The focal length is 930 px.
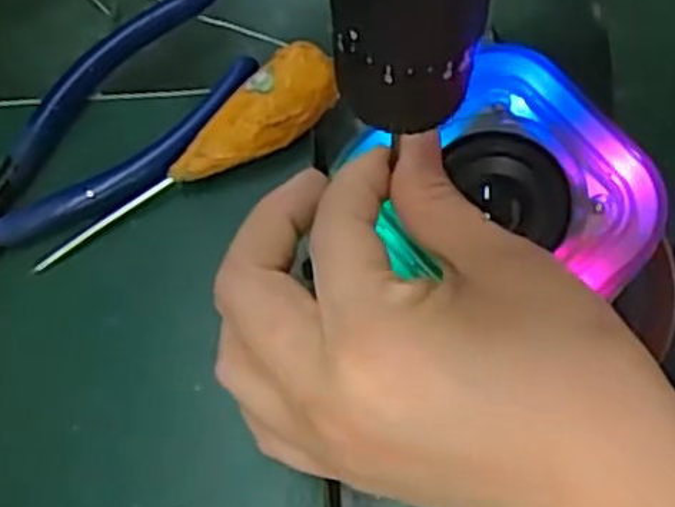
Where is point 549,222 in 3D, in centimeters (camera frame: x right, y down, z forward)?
(6.5, -0.9, 28.3)

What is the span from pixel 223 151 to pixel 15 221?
0.250 feet

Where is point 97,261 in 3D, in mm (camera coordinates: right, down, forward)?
(-84, 3, 336)

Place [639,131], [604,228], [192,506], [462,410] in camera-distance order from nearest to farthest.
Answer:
[462,410] → [604,228] → [192,506] → [639,131]

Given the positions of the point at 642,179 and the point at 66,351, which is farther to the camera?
the point at 66,351

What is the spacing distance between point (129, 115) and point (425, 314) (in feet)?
0.586

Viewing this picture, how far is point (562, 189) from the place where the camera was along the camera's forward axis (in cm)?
28.5

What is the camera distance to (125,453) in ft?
1.039

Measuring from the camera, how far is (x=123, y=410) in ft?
1.056

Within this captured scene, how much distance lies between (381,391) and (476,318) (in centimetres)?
2.9

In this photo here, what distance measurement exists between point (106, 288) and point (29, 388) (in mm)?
43

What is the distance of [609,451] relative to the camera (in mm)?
226

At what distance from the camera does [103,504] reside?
0.312 metres

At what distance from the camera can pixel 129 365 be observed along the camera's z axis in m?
0.327

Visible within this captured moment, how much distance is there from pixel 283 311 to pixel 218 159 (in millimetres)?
100

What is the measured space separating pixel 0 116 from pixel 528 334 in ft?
0.751

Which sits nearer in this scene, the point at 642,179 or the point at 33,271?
the point at 642,179

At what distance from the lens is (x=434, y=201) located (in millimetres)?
265

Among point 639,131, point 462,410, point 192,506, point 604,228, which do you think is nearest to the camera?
point 462,410

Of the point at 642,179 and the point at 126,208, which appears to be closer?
the point at 642,179

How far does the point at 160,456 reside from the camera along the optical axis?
31.5cm

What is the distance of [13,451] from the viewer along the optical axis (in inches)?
12.65

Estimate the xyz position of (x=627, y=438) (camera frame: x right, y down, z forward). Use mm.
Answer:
(72, 46, 227)
